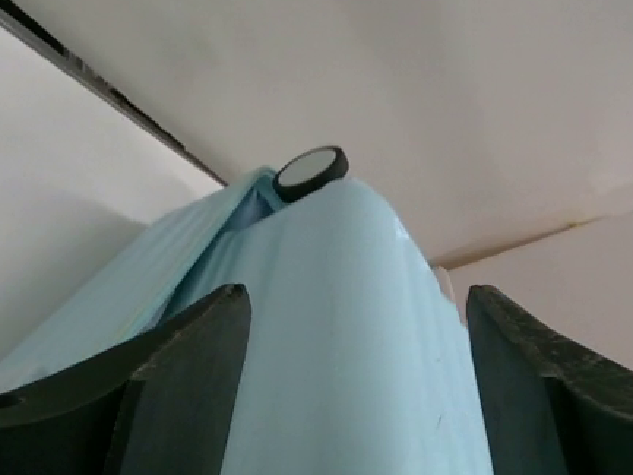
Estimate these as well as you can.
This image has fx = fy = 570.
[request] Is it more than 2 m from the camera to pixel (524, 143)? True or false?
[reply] False
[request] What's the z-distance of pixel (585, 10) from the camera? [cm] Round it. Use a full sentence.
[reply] Seen from the camera, pixel (585, 10) lies at a depth of 49 cm.
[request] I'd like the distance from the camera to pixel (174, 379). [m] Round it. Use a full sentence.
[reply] Pixel (174, 379) is at a depth of 0.10 m.
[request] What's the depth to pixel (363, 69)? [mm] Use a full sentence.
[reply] The estimated depth of pixel (363, 69) from the camera is 525 mm.
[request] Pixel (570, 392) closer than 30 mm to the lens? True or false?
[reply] False
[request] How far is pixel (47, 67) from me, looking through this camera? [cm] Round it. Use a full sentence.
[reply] The z-distance from the camera to pixel (47, 67) is 43 cm.
